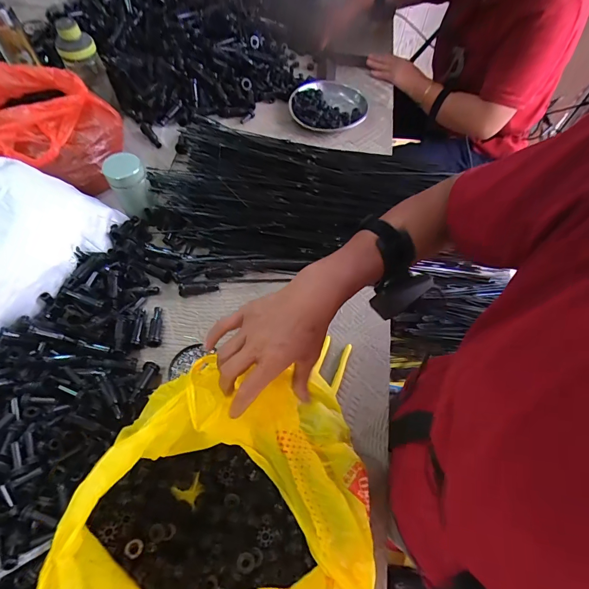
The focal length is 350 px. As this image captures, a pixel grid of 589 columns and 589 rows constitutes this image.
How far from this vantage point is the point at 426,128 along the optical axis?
41.88 inches

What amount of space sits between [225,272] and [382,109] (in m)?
0.650

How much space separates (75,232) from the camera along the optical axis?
1.877ft

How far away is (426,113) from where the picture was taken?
39.82 inches

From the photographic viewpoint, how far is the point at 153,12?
0.936 metres

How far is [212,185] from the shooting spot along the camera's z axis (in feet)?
2.118

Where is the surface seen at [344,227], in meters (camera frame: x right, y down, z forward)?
(0.092, -0.122, 0.645)

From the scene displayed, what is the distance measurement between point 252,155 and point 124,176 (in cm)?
23.1

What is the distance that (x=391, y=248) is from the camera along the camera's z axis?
1.194 feet

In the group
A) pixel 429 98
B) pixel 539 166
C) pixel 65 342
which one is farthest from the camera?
pixel 429 98

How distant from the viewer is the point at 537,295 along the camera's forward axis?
0.793 ft

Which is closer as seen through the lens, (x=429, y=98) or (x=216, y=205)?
(x=216, y=205)

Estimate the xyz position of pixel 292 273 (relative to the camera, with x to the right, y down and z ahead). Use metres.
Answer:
(-0.003, -0.038, 0.638)

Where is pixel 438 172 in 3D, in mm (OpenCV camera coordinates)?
(300, -253, 735)

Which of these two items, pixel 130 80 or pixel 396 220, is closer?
pixel 396 220

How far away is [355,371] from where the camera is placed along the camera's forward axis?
0.551 m

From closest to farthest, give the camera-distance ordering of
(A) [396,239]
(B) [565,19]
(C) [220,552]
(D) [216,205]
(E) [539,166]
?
(E) [539,166]
(A) [396,239]
(C) [220,552]
(D) [216,205]
(B) [565,19]

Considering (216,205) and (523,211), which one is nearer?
(523,211)

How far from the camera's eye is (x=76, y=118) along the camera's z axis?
664 millimetres

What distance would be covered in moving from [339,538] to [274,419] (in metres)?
0.131

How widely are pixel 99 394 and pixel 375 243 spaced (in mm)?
429

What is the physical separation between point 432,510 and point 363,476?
2.89 inches

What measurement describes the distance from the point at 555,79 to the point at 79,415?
1253 millimetres
